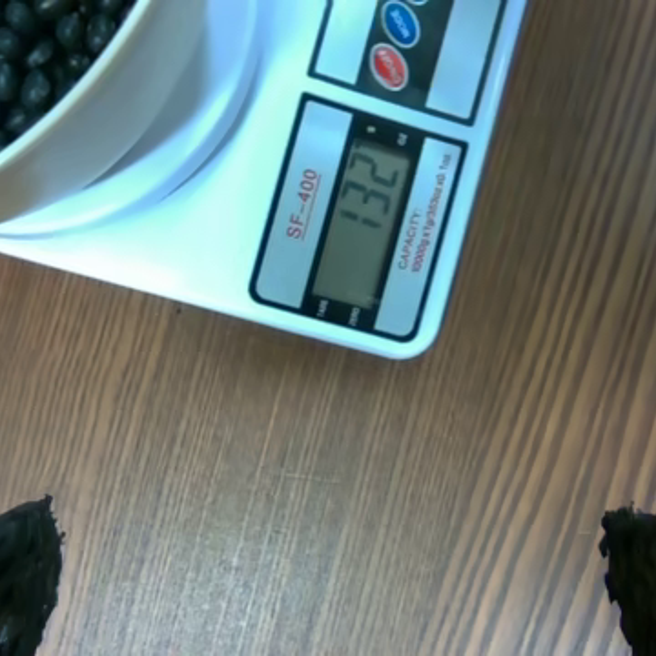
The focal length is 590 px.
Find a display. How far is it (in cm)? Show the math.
Position in the image: (369, 203)
Edges: (343, 301), (382, 146)
Size in the image = sqrt((382 - 343)^2 + (301 - 146)^2) = 160 px
Actual size ≈ 5.1 cm
Distance from the camera = focal length * actual size / size in the image = 590 * 5.1 / 160 = 18.8 cm
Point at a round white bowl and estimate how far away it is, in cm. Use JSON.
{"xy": [77, 143], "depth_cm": 11.5}
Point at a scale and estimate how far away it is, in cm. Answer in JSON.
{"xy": [279, 210], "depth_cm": 18.6}
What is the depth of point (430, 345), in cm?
20.6
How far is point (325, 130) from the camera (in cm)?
18.5
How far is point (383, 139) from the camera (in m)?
0.187
